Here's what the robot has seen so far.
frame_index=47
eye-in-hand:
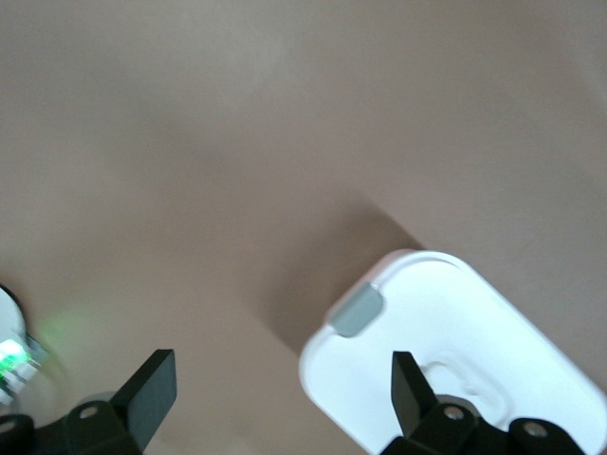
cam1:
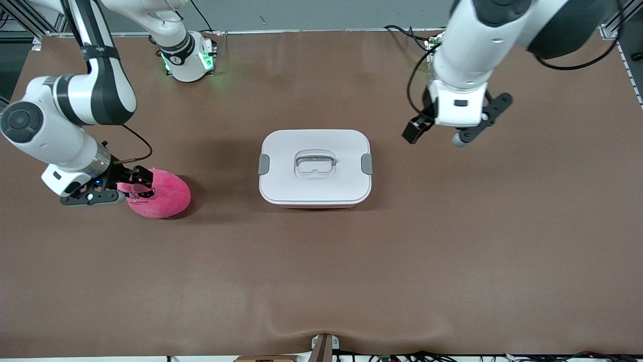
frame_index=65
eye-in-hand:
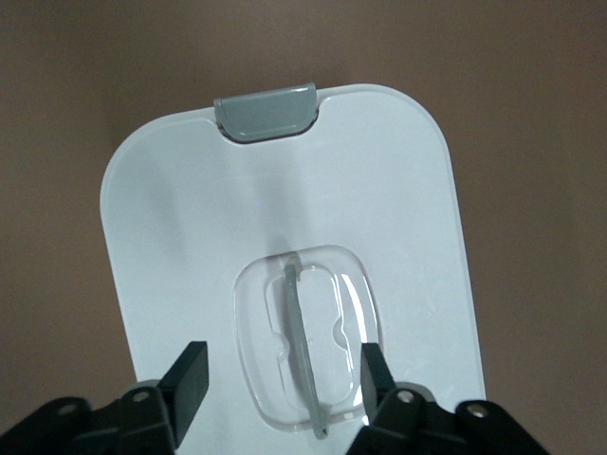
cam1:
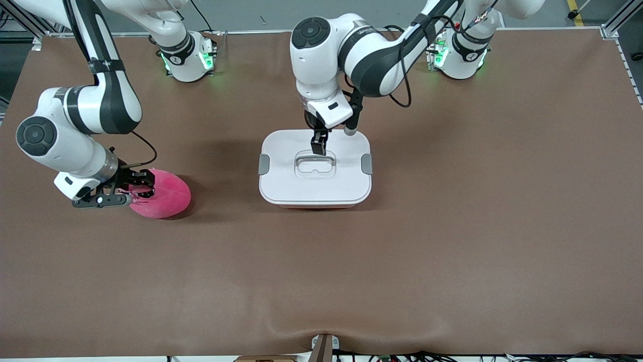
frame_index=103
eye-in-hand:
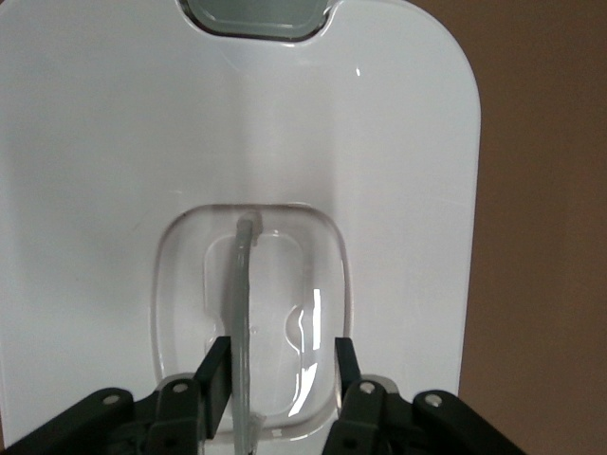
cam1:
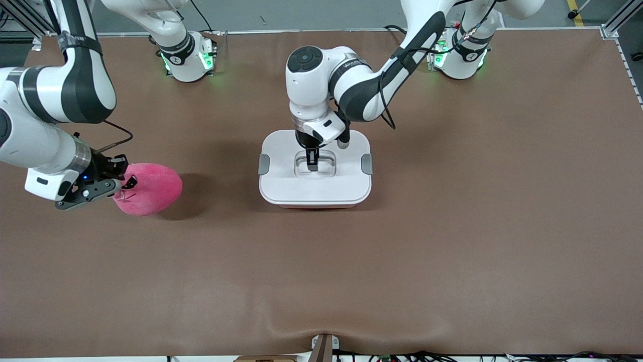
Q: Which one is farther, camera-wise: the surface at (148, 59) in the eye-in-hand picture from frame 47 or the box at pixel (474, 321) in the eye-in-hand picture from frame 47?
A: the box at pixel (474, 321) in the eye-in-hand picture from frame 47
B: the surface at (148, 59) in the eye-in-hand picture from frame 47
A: B
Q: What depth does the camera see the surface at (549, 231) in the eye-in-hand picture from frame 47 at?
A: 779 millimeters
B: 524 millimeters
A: B
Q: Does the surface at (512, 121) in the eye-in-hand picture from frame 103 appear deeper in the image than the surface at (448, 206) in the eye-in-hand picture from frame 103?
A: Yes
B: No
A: A
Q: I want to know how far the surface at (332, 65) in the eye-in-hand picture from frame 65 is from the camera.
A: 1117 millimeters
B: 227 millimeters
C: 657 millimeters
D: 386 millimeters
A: D
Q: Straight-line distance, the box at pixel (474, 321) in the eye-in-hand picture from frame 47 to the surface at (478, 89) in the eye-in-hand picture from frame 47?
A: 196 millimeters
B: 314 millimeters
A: B
